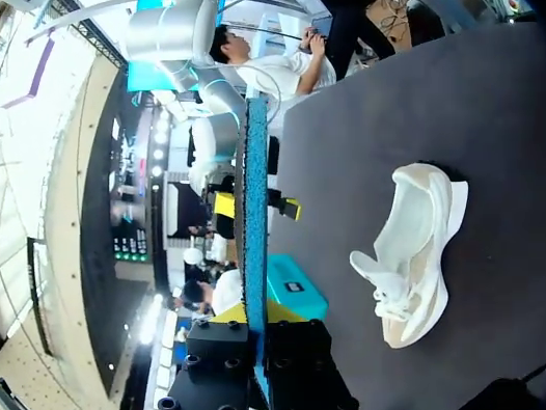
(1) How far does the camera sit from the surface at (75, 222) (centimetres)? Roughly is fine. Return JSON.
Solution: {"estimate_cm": 388}
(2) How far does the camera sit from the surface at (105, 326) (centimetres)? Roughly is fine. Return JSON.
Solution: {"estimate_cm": 429}
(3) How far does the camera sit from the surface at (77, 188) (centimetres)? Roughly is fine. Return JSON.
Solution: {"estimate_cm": 391}
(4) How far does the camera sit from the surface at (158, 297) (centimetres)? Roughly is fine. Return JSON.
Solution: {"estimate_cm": 569}
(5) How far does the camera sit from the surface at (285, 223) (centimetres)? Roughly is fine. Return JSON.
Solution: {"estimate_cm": 97}
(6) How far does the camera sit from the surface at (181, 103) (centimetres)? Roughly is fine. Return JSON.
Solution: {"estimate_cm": 525}
